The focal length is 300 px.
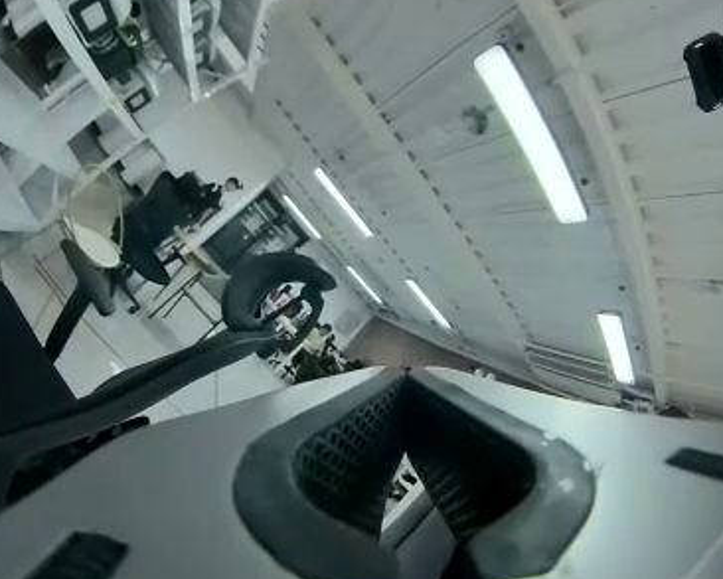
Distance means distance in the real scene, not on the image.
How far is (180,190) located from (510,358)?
5341 millimetres

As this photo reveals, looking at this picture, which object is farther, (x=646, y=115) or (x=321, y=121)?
(x=321, y=121)

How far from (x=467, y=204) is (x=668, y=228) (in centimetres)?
185.8

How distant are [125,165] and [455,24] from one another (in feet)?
17.524

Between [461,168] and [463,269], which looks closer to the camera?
[461,168]

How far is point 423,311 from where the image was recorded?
17.891ft

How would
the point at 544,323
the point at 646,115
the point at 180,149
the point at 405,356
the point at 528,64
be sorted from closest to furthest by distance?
the point at 646,115, the point at 528,64, the point at 544,323, the point at 180,149, the point at 405,356

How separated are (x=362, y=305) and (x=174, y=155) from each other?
13.786 ft

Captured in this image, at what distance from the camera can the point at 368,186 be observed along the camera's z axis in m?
3.968

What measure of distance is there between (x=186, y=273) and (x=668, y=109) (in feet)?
13.259

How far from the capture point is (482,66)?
3.963 feet

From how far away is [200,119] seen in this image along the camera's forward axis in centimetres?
426.1

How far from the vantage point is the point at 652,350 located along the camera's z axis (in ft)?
6.997

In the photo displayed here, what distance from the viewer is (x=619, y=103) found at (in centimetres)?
109.0

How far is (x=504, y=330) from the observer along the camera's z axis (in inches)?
169.61

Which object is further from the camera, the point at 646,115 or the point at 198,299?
the point at 198,299

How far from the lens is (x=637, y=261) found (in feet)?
5.359

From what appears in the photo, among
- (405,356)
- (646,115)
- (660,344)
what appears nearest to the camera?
(646,115)

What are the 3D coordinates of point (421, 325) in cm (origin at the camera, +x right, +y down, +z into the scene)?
(113.2, 69.7, 568.3)

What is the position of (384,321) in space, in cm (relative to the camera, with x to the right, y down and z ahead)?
(43.4, 62.1, 587.8)

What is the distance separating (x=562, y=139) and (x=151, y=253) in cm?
328.5

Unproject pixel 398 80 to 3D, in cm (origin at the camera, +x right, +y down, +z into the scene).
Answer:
(28.4, -181.0, 216.4)

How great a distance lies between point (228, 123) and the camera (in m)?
4.472
